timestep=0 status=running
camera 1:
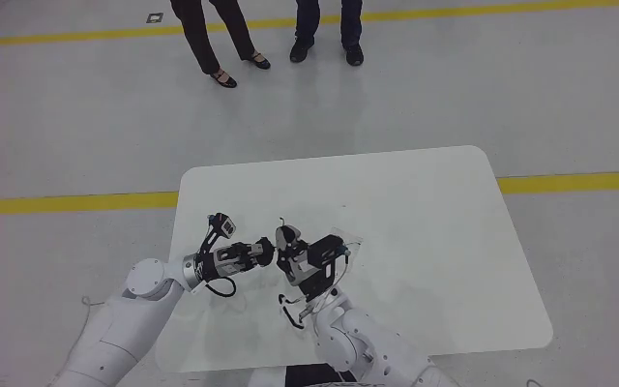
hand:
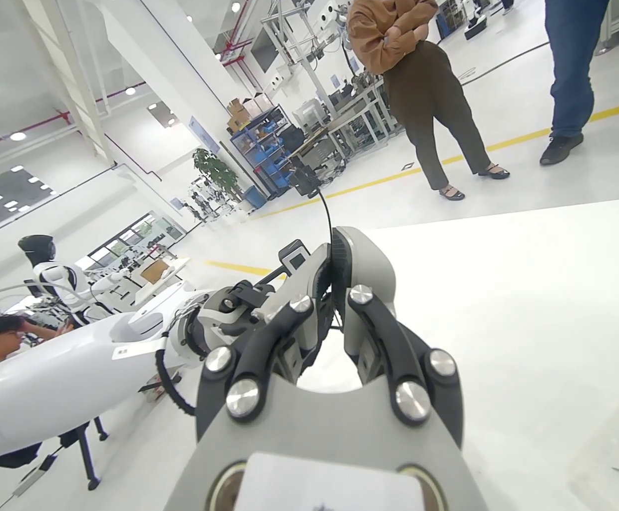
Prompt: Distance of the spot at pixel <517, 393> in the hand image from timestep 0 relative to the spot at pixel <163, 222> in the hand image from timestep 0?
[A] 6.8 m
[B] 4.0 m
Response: [A]

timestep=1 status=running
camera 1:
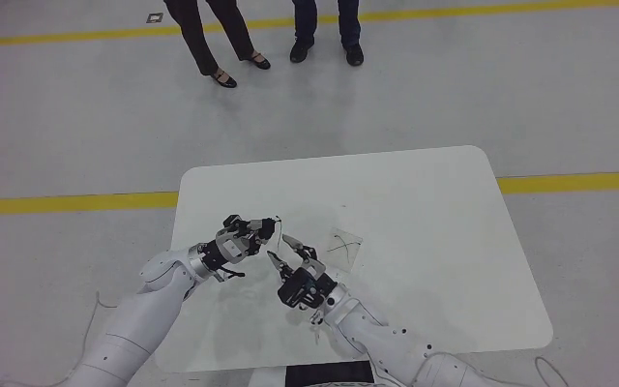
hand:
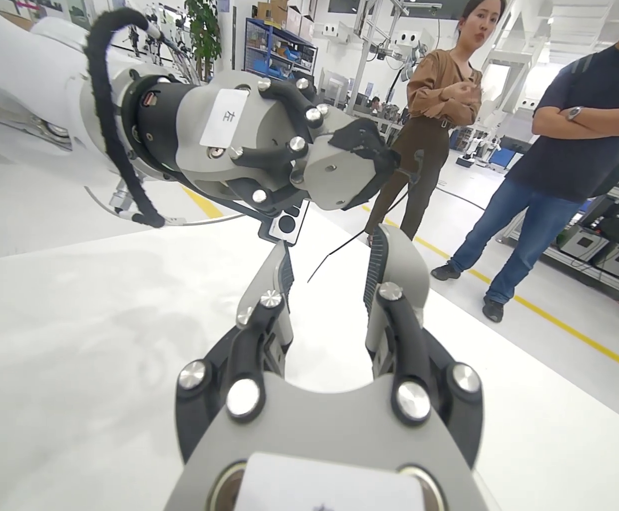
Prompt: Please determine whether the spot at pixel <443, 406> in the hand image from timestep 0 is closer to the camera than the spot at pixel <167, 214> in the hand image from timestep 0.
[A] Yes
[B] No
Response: [A]

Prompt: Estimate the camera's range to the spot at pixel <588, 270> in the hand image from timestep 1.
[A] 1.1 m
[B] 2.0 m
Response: [B]

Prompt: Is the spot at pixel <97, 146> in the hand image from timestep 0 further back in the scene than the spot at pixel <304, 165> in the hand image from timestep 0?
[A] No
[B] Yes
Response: [B]

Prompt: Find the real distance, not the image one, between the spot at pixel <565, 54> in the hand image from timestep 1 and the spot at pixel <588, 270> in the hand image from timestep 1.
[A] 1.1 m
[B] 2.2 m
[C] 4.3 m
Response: [C]

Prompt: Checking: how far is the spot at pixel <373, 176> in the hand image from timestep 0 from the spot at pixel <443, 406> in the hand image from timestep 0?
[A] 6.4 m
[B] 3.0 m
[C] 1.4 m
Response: [B]

